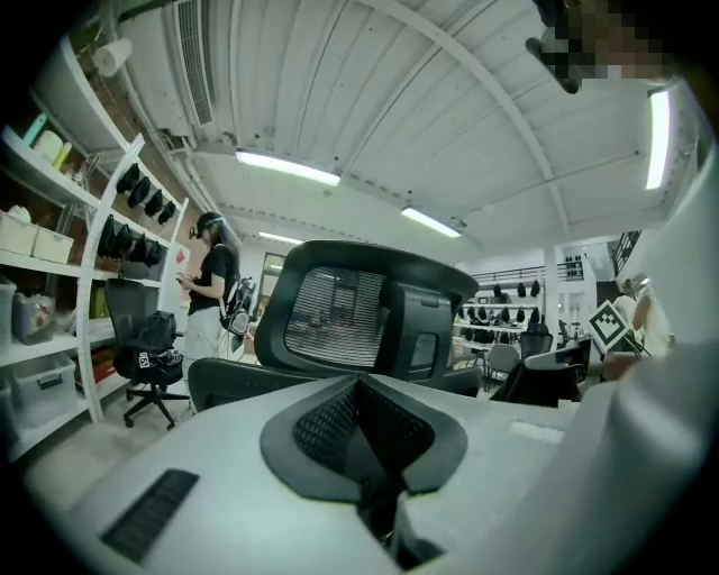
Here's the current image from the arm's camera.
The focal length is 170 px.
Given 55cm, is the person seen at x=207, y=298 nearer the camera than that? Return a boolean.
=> false
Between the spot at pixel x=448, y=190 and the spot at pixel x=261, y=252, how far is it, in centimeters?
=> 508.2cm or so.
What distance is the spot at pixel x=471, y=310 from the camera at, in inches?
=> About 124.7in from the camera.
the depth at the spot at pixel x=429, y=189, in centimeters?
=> It's about 225.8cm away.
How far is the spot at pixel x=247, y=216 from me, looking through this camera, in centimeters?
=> It's roughly 344.1cm from the lens.
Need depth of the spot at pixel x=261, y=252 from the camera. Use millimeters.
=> Approximately 4742mm.
